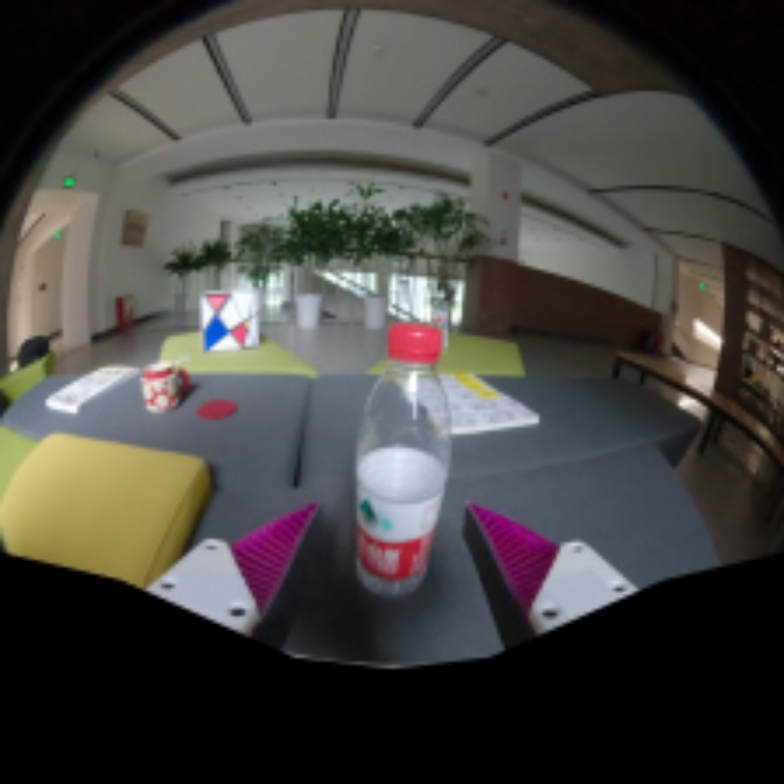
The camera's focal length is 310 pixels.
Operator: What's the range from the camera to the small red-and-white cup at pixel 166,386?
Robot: The small red-and-white cup at pixel 166,386 sits about 50.5 centimetres away.
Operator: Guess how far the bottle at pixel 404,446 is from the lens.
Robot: That's 17.8 centimetres.
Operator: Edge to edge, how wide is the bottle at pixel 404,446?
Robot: Close to 5.8 centimetres.
